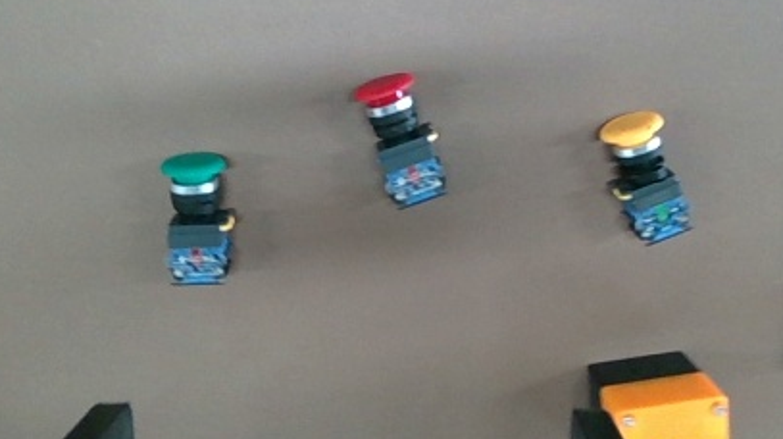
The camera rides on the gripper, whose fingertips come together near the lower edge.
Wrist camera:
Q1. How should the TCP move vertically in its camera image, up or down, to point straight at the red-capped button @ column 389, row 87? Use a full sentence.
A1. Judging by the wrist camera, the tool tip reaches alignment with the red-capped button @ column 389, row 87 by moving up.

Q2. Identify whether the small green-capped button @ column 197, row 168 is left or right of the gripper in the image. Use a full sentence.
A2. From the hand's current position, the small green-capped button @ column 197, row 168 is to the left.

Q3. lateral offset of the red-capped button @ column 389, row 87 from the end effector's fingertips. Use a full sentence.
A3. The lateral move that lines the hand up with the red-capped button @ column 389, row 87 is 2 millimeters right.

